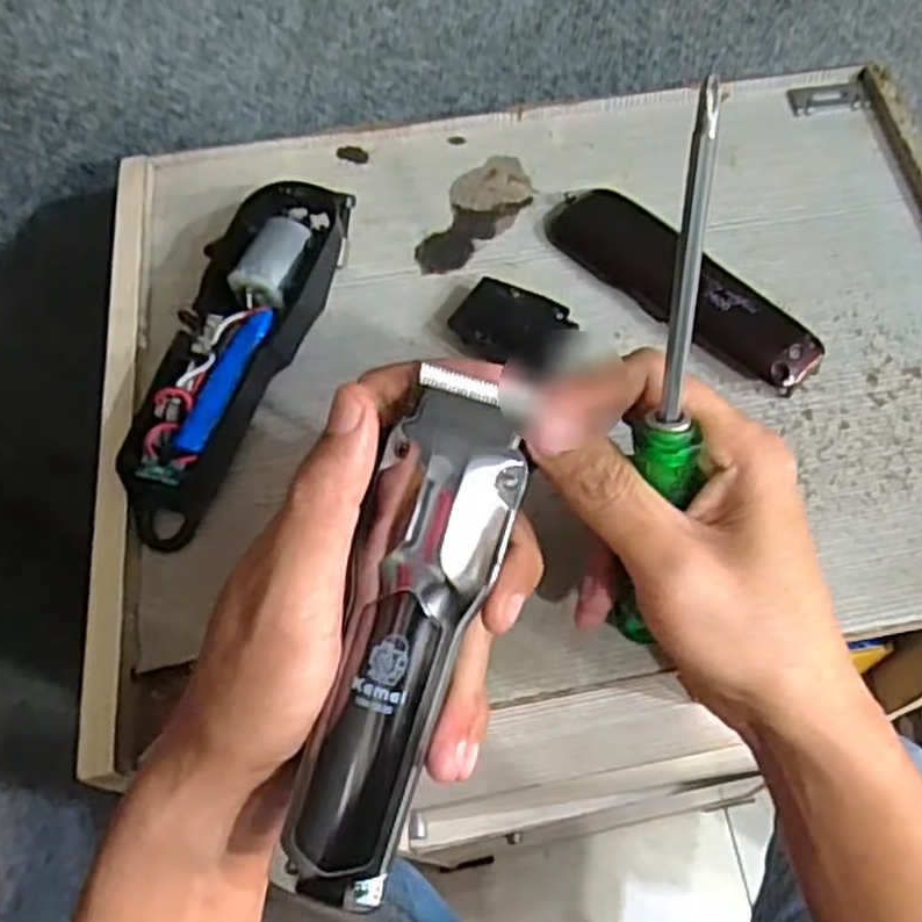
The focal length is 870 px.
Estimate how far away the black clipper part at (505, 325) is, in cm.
38.8
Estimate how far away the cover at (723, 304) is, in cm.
40.2
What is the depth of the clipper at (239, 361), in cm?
37.3
